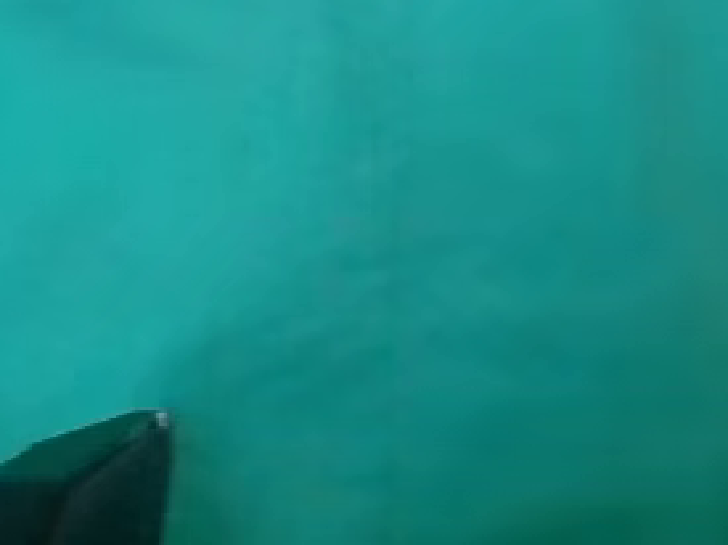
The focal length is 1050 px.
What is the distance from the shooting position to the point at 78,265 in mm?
110

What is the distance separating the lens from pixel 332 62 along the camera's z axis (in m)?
0.112

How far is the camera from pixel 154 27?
4.65 inches

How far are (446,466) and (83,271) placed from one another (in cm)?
4.3

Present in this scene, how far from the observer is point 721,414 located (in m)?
0.097

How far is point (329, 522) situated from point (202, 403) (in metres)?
0.018

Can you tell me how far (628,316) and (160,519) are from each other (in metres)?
0.048

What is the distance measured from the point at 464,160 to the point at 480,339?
0.062ft

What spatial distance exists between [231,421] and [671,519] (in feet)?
0.142

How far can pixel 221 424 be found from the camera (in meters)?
0.102

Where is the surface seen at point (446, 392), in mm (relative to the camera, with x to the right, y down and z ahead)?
(8, 12, 99)

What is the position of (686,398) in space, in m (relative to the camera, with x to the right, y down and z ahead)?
(0.031, 0.012, 0.097)

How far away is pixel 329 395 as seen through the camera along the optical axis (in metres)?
0.101

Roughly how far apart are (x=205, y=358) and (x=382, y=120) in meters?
0.030

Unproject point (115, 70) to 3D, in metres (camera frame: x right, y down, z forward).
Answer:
(-0.027, -0.022, 0.117)

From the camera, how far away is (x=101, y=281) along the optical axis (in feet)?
0.358

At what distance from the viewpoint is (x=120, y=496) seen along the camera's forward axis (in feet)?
0.274

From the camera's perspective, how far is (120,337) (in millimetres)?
107
